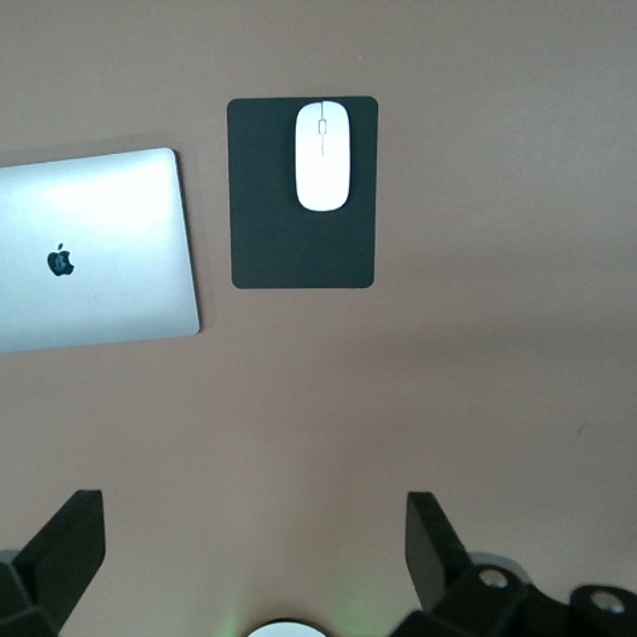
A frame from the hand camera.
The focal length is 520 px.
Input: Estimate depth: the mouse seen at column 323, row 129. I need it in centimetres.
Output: About 54.4 cm
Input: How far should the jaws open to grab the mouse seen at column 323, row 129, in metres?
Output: About 0.058 m
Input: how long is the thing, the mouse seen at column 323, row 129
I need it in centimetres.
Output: About 11.3 cm
